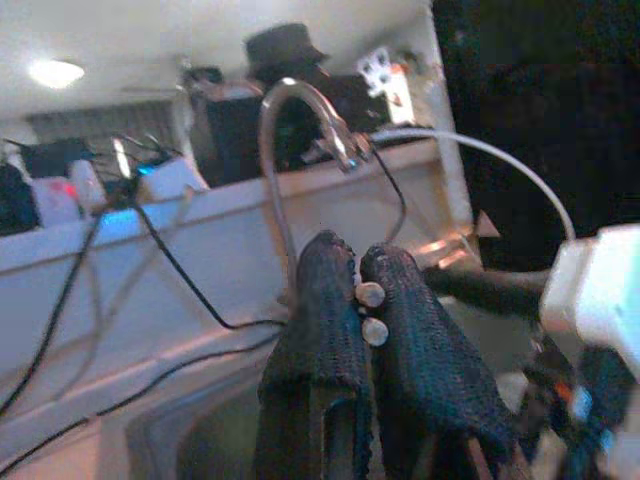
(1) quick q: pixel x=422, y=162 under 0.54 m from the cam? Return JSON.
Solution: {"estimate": false}
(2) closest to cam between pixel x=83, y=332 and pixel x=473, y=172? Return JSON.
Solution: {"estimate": "pixel x=83, y=332"}
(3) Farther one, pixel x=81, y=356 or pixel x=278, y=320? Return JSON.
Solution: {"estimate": "pixel x=278, y=320"}
